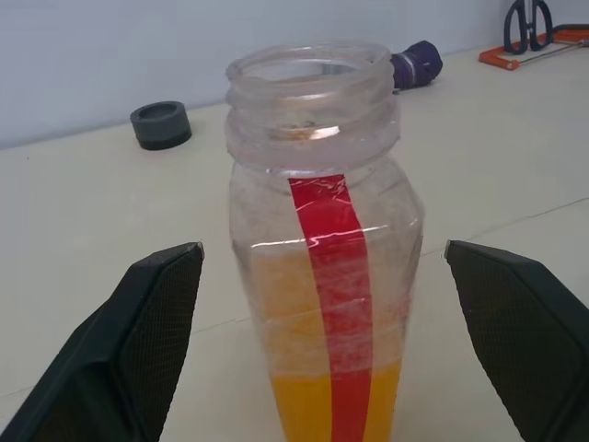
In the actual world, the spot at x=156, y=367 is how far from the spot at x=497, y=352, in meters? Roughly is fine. roughly 0.07 meters
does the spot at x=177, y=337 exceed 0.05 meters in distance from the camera yes
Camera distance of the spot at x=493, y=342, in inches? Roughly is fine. roughly 3 inches
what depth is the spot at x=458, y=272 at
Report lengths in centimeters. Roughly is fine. roughly 10 centimeters
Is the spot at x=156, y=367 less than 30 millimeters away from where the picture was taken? no
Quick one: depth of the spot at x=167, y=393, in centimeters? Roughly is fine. roughly 7 centimeters
